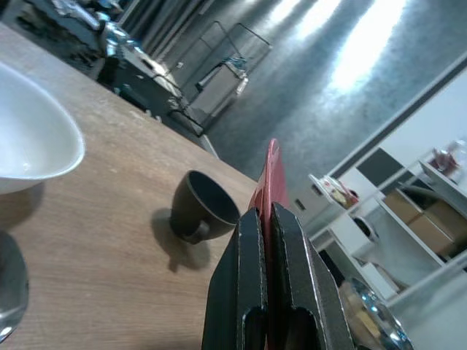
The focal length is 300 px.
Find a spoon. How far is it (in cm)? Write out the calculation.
Pixel: (15, 260)
Opposite edges: (14, 240), (14, 329)
Apparent size = 329 - 240 = 89 px
Actual size ≈ 5.5 cm
Depth = focal length · actual size / apparent size = 300 · 5.5 / 89 = 18.5 cm
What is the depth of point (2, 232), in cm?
18.8
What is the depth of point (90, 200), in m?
0.288
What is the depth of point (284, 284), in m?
0.067
